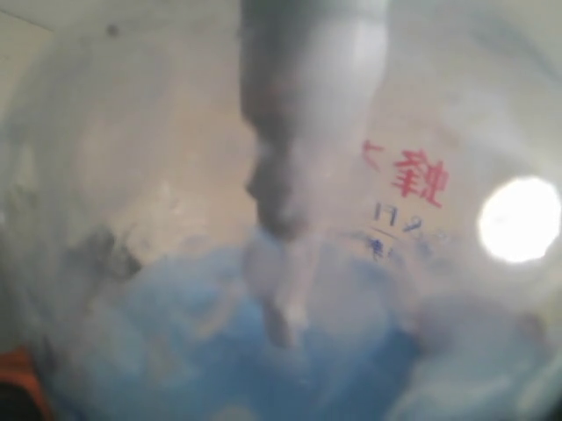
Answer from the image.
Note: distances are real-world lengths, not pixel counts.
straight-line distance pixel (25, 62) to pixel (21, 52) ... 2.8 cm
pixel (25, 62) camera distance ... 42.0 cm
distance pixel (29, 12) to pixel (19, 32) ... 2.4 cm
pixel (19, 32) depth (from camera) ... 46.7 cm
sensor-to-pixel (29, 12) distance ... 46.6 cm
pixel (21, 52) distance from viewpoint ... 43.7 cm
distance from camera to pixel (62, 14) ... 45.5 cm
